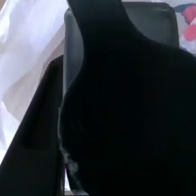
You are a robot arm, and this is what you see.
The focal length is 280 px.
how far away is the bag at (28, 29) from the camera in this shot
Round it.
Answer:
The camera is 28 centimeters from the bag at (28, 29).
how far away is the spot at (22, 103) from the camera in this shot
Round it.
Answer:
The camera is 30 centimeters from the spot at (22, 103).
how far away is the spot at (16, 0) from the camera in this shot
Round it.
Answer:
The camera is 26 centimeters from the spot at (16, 0).
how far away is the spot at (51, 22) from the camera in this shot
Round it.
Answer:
The camera is 28 centimeters from the spot at (51, 22).
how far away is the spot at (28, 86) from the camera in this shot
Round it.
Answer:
The camera is 30 centimeters from the spot at (28, 86).
